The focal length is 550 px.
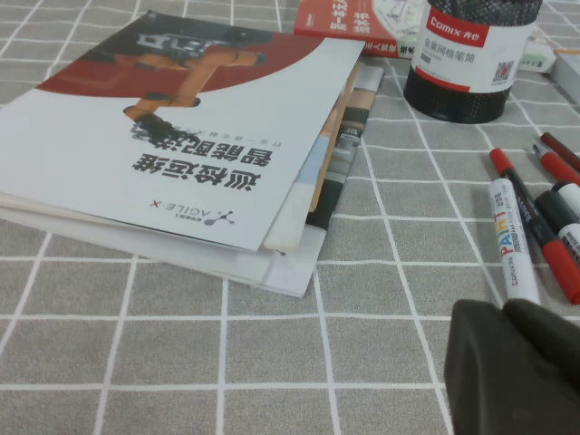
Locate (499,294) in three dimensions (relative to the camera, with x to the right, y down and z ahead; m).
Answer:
(0.115, 0.037, 0.295)

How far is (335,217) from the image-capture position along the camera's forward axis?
1.088ft

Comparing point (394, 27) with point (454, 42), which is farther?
point (394, 27)

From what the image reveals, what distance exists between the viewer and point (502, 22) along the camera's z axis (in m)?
0.383

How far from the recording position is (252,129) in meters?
0.368

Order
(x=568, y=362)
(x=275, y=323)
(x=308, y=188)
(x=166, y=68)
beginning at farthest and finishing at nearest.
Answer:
(x=166, y=68) > (x=308, y=188) > (x=275, y=323) > (x=568, y=362)

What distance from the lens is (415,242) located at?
321mm

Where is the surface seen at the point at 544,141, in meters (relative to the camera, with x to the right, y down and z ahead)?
(0.191, -0.061, 0.407)

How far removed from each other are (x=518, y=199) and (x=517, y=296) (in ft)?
0.302

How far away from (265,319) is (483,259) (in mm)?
133

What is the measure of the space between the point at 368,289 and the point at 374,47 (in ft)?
0.979

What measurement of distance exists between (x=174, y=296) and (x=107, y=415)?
6.7 cm

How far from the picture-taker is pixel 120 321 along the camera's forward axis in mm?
263

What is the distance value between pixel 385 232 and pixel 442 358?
0.292ft

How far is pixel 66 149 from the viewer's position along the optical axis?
13.37 inches

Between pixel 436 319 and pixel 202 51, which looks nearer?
pixel 436 319

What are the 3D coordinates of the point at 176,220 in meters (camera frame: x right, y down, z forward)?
(-0.058, -0.002, 0.293)

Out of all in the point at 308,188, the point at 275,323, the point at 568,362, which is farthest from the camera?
the point at 308,188

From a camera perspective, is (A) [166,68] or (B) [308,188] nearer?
(B) [308,188]

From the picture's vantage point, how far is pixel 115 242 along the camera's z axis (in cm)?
30.0

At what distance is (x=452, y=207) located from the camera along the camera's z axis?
34.9 centimetres

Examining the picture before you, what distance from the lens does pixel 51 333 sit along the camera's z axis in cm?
25.5

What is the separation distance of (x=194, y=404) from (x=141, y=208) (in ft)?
0.377
